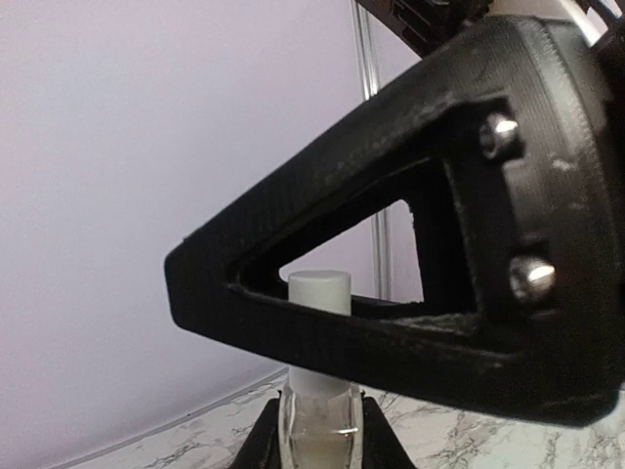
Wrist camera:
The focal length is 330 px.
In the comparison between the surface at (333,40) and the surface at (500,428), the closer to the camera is the surface at (500,428).
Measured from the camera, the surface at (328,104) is 66.4 centimetres away.
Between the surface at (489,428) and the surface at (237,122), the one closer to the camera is the surface at (489,428).
